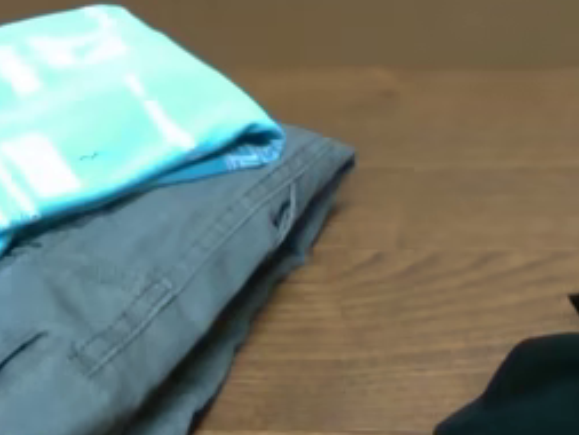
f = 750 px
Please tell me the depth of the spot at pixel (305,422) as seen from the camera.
Roughly 31.0 centimetres.
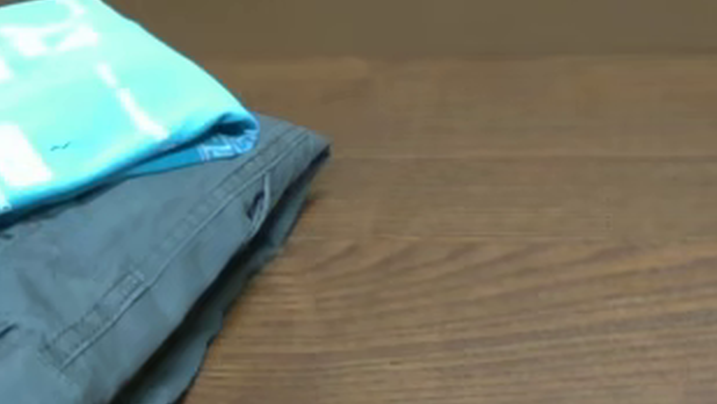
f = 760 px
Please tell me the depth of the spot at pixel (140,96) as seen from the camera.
Roughly 36.5 centimetres.
